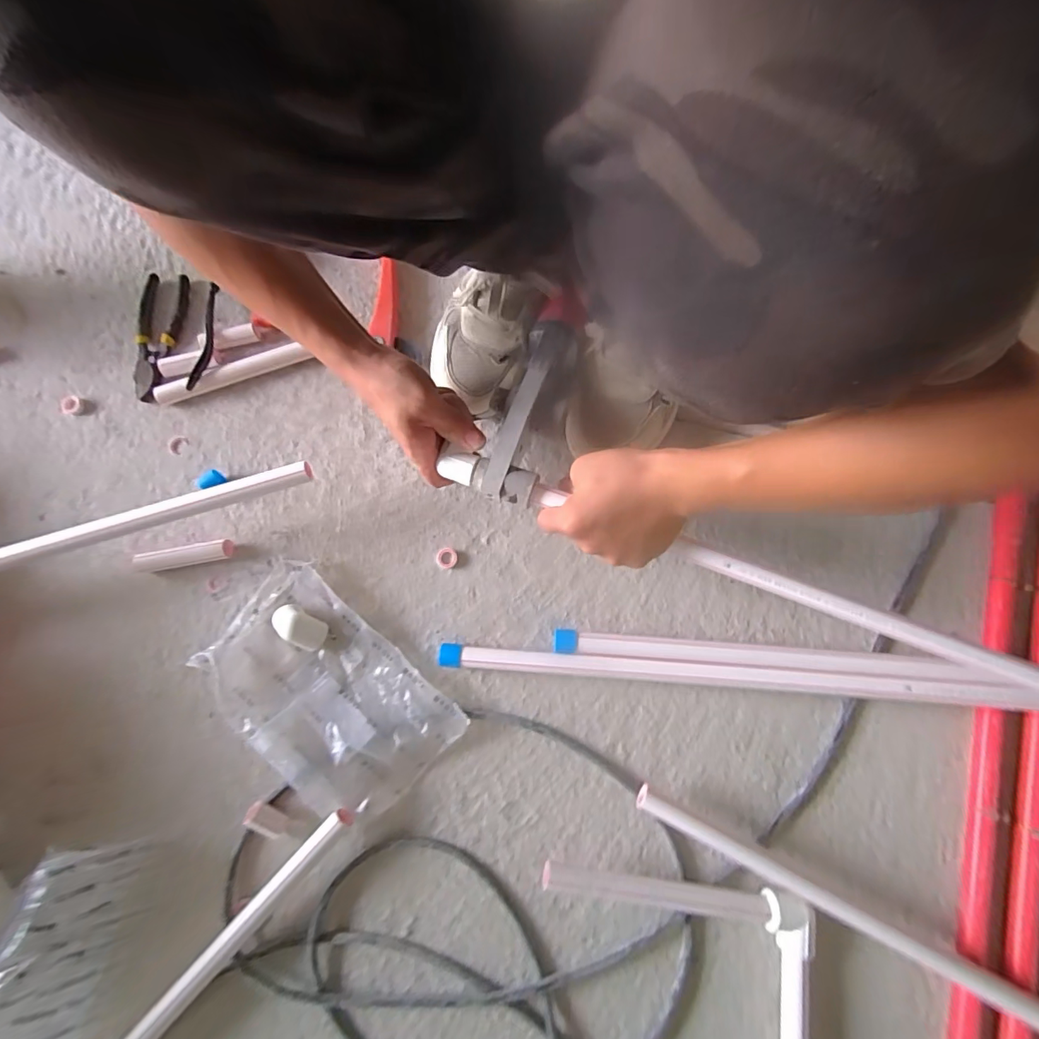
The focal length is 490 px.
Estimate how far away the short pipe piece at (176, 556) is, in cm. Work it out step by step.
Edge pixels: (132, 565), (234, 547)
Physical span: about 10.8 cm
Span in the image = sqrt((234 - 132)^2 + (565 - 547)^2) = 104 px
Depth = focal length * physical span / span in the image = 490 * 10.8 / 104 = 50.9 cm
